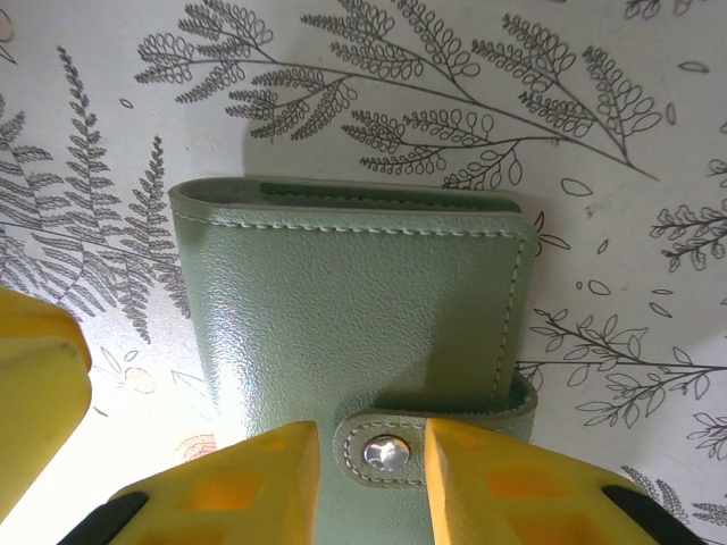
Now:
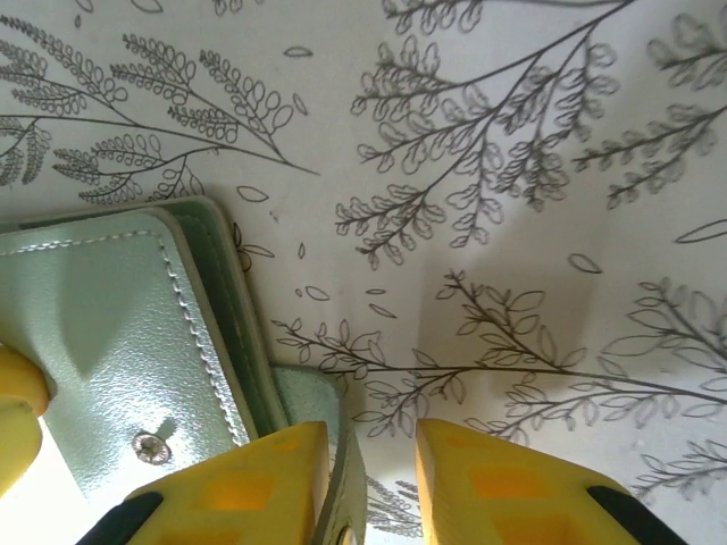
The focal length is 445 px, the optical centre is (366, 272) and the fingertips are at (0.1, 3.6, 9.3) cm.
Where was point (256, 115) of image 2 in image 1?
[618, 116]
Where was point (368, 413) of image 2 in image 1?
[596, 403]
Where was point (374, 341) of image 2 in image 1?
[637, 336]
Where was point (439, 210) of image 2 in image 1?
out of view
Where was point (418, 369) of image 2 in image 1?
[670, 365]
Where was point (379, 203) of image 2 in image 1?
[707, 214]
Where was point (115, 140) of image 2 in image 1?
[439, 112]
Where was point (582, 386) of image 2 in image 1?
out of view
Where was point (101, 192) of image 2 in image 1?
[392, 161]
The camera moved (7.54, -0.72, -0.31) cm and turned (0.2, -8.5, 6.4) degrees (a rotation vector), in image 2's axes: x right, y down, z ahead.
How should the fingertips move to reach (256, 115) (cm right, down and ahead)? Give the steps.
Same point in image 1: (618, 116)
Lens distortion: small
Without the rotation = (618, 116) rotated by (-0.2, 8.5, -6.4) degrees = (691, 68)
Parallax in x = 691 - 256 = 435 px
Pixels from centre = 691 - 366 = 325 px
Depth = (focal length * move right - pixels from centre * move ahead) / parallax = (445 * 7.54 - 325 * (-0.31)) / 435 = (3355.3 - (-100.75)) / 435 = 3456.05 / 435 = 7.9 cm
Right of the camera = (x - centre x) * depth / focal length = (256 - 366) * 7.9 / 445 = -2.0 cm
Down from the camera = (y - centre y) * depth / focal length = (115 - 272) * 7.9 / 445 = -2.8 cm
From the fingertips = (right, down, depth) - fingertips = (-2.0, -2.8, 7.9) - (0.1, 3.6, 9.3) = (-2.1, -6.4, -1.4) cm
Between the fingers? no
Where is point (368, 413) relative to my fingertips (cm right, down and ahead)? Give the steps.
Same point in image 1: (596, 403)
Lens distortion: small
Without the rotation = (596, 403) rotated by (-0.2, 8.5, -6.4) degrees = (703, 385)
Parallax in x = 703 - 368 = 335 px
Pixels from centre = 703 - 366 = 337 px
Depth = (focal length * move right - pixels from centre * move ahead) / parallax = (445 * 7.54 - 337 * (-0.31)) / 335 = (3355.3 - (-104.47)) / 335 = 3459.77 / 335 = 10.3 cm
Right of the camera = (x - centre x) * depth / focal length = (368 - 366) * 10.3 / 445 = 0.0 cm
Down from the camera = (y - centre y) * depth / focal length = (413 - 272) * 10.3 / 445 = 3.3 cm
From the fingertips = (right, down, depth) - fingertips = (0.0, 3.3, 10.3) - (0.1, 3.6, 9.3) = (-0.1, -0.3, 1.0) cm
Between the fingers? maybe
